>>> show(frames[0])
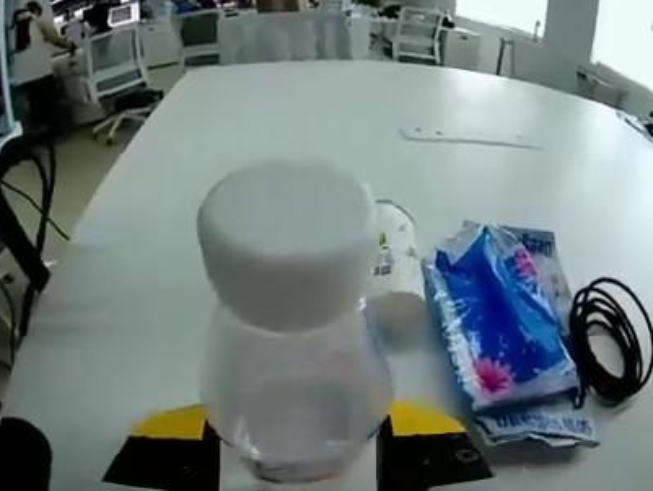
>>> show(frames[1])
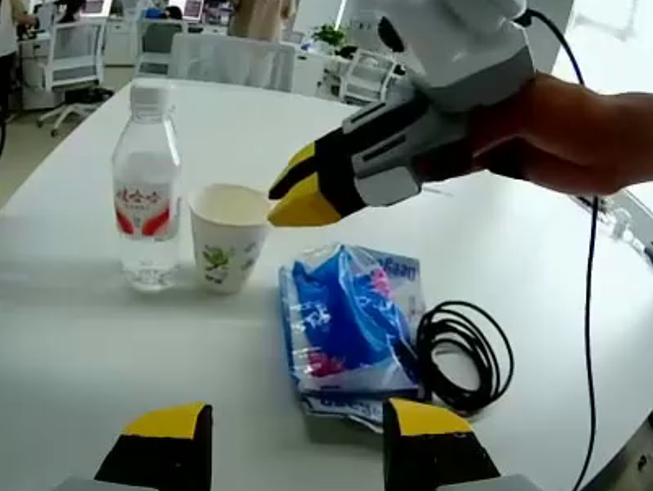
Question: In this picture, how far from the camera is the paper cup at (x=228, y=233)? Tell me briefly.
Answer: Depth: 10.0 in.

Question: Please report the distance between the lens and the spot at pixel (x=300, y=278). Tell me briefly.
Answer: About 12.2 in.

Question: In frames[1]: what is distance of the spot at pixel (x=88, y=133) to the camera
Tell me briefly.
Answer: 19.5 in.

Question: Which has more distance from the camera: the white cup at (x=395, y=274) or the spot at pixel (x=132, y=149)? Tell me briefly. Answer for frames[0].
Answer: That would be the spot at pixel (x=132, y=149).

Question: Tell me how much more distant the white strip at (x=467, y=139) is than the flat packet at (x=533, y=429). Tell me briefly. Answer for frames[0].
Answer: Around 14.3 in deeper.

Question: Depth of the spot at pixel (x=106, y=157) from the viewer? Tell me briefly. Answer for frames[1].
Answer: Depth: 17.3 in.

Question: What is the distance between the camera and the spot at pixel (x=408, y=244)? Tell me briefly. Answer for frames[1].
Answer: 18.2 in.

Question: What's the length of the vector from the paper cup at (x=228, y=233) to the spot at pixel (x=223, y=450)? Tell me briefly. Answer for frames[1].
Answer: Looks like 6.2 in.

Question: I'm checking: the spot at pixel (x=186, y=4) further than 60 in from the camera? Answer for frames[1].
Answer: Yes

